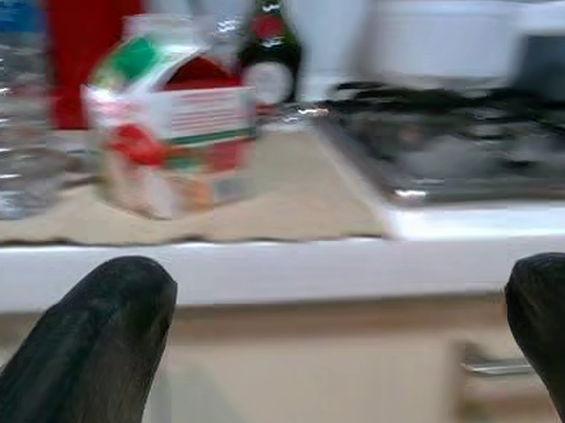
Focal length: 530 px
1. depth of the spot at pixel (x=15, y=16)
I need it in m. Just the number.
0.284
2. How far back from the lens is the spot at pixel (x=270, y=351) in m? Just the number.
0.327
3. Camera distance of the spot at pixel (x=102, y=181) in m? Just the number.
0.334
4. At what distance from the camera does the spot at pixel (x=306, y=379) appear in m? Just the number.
0.337
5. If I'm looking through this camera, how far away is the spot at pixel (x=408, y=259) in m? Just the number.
0.296
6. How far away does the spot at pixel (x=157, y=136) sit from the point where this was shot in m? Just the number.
0.297
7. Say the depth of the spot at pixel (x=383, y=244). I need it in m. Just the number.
0.291
